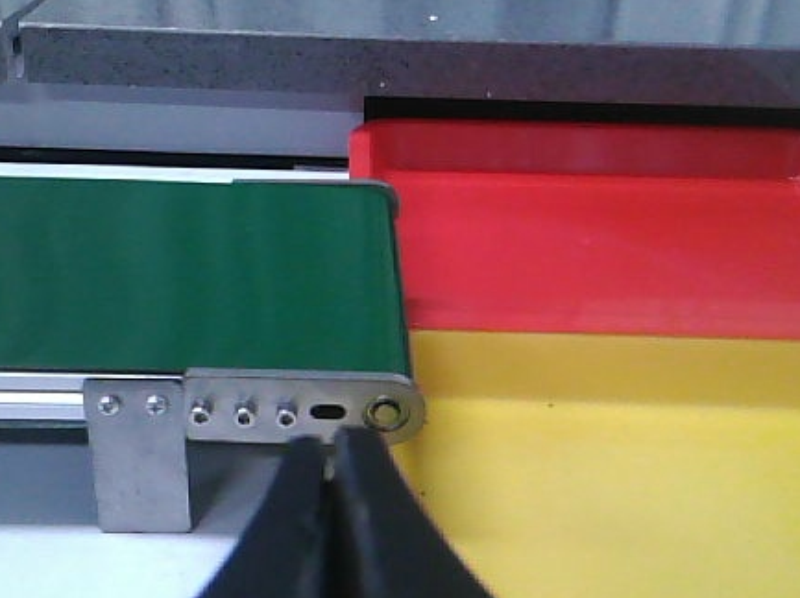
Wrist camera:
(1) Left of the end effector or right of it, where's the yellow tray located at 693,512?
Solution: Right!
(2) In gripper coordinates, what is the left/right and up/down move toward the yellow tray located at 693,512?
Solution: You'd move 132 mm to the right and 140 mm down.
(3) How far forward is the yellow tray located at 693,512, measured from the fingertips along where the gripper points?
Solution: Roughly 192 mm ahead of the tips.
